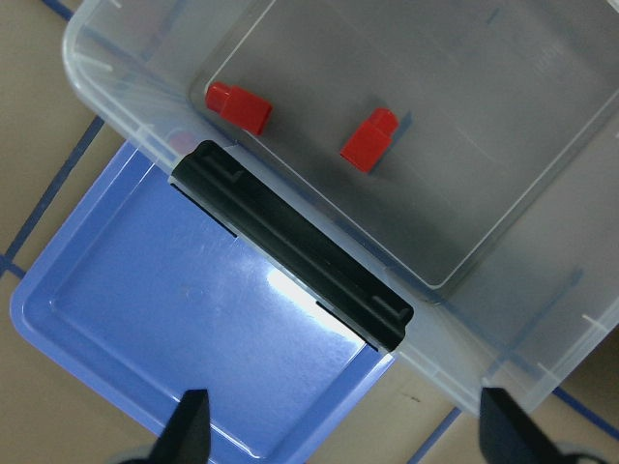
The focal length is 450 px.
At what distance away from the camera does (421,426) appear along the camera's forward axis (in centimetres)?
48.8

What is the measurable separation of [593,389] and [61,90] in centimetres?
62.8

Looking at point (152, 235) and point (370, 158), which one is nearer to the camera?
point (370, 158)

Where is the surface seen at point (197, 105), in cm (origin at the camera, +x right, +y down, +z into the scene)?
(-11.1, -12.1, 43.0)

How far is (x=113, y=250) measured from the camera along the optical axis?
17.83 inches

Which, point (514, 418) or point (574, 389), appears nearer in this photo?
point (514, 418)

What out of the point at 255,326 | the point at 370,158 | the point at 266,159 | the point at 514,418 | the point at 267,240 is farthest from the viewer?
the point at 255,326

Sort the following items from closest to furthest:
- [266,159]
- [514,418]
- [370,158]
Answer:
[514,418]
[370,158]
[266,159]

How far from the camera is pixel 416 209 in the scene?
45.0cm

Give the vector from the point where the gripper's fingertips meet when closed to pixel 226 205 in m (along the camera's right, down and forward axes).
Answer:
(-0.065, -0.075, 0.116)

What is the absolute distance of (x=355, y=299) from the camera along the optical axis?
28.7 cm

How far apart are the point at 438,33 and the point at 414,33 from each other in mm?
23

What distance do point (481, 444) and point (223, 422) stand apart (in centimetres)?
39.6

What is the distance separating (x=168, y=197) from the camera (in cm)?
44.6

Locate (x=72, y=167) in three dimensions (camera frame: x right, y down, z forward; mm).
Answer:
(-240, -63, 443)

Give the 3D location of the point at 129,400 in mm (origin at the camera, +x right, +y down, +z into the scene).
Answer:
(-187, 172, 453)

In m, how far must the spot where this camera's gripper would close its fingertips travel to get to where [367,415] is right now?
0.36

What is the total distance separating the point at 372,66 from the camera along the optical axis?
16.86 inches

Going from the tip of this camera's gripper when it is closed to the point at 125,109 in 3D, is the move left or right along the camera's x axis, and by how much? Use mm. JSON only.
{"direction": "left", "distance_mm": 126}

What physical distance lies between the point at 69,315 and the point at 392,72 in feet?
1.34

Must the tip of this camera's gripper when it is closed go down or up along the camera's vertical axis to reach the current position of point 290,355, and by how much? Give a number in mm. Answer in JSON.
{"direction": "down", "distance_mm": 72}

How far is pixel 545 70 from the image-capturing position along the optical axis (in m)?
0.43

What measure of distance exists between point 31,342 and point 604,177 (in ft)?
1.92

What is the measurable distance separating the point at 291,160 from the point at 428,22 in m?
0.18

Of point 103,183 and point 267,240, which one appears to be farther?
point 103,183

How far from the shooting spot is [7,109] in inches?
17.08

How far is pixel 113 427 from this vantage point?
0.48 m
